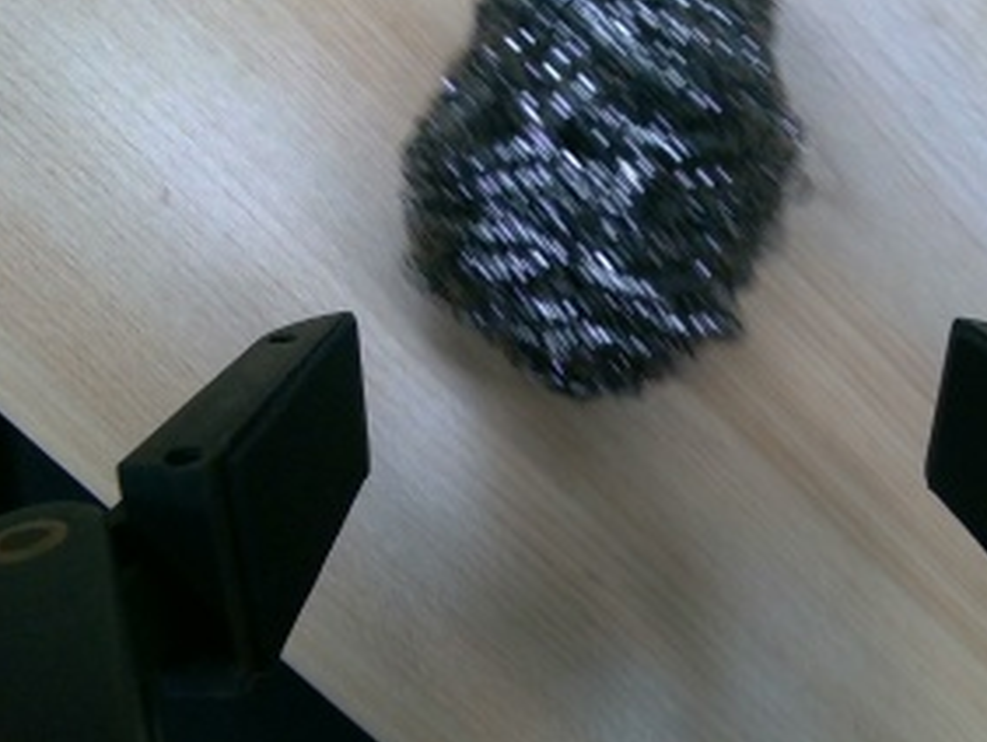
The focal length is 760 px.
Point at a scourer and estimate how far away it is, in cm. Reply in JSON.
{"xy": [603, 148], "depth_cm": 8.9}
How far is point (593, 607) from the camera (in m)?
0.139
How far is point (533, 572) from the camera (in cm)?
13.9
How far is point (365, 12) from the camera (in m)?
0.128
